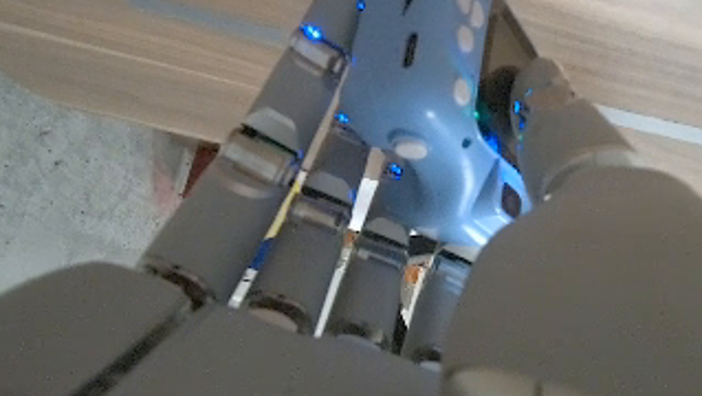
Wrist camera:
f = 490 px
What's the distance to the spot at <97, 227> from the camera position?
Answer: 71.7 cm
What's the length of the vector from the spot at <100, 45> to the spot at <135, 53>?
Answer: 2.4 cm
Along the viewing direction, how far away is the spot at <100, 45>?
Answer: 39.5 cm
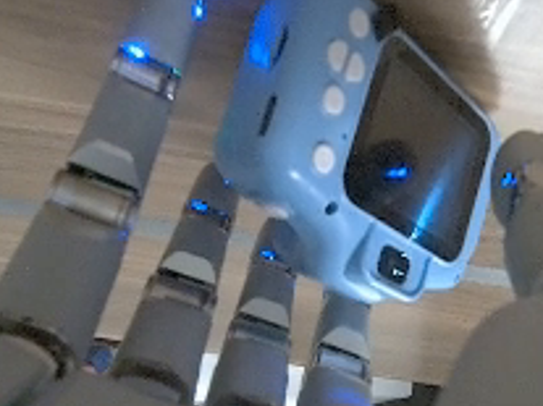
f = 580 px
What's the distance to the spot at <279, 158> from the camera position?
Answer: 12.8 cm
What's the length of the vector from the spot at <368, 284> to the spot at <279, 158>?
Answer: 3.9 cm
Along the viewing direction, how far away is the spot at <431, 171>?
Answer: 15.0 cm
